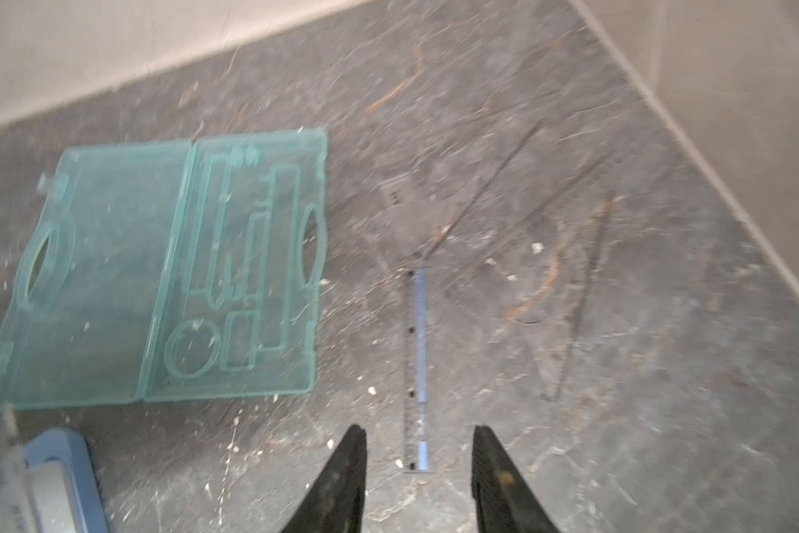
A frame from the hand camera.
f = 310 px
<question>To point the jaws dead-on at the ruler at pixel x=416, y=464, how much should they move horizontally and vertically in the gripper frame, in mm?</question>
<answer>It's 6 millimeters left and 155 millimeters down in the gripper's frame.</answer>
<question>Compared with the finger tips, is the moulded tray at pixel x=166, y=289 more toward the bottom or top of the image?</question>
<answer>The moulded tray at pixel x=166, y=289 is nearer the top of the image than the finger tips.</answer>
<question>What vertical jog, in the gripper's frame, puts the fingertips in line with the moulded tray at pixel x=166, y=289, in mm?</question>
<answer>The gripper should go 67 millimeters down.</answer>
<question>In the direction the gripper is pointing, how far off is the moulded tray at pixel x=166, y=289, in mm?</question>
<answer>Roughly 195 millimeters.</answer>
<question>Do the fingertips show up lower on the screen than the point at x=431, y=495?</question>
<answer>No.</answer>
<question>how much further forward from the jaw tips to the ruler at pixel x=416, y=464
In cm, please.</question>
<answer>9.0 centimeters forward.</answer>
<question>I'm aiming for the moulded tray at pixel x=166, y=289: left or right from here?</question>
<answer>Pretty sure it's left.</answer>
